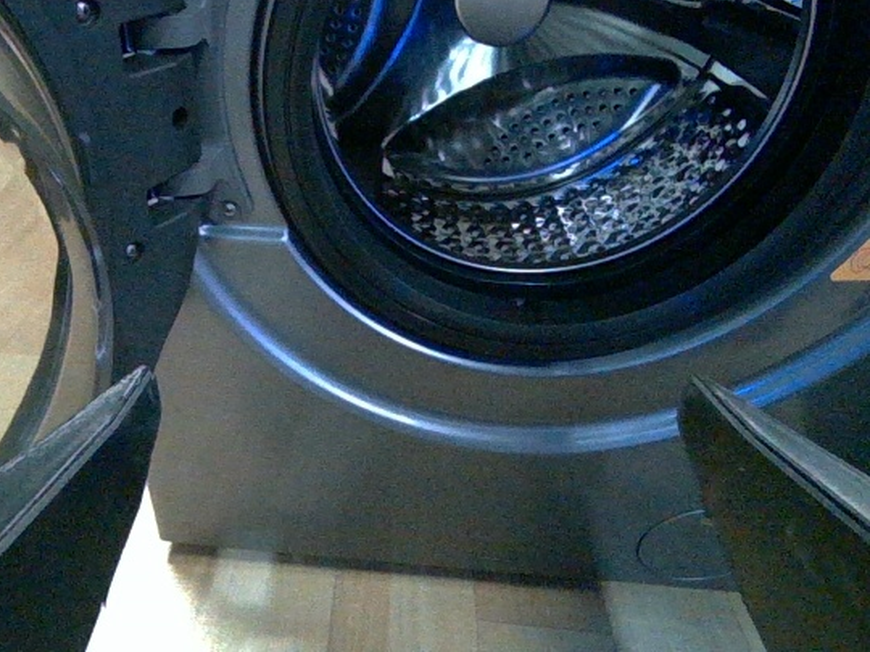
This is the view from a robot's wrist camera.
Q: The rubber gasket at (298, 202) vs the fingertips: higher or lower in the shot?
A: Higher
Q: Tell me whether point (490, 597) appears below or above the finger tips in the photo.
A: Below
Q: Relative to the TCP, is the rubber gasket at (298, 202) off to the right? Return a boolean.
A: False
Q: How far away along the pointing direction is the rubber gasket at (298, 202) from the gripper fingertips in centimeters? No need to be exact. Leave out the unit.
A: 31
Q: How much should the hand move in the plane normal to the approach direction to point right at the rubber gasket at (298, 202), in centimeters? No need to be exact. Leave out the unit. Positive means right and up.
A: (-4, -10)
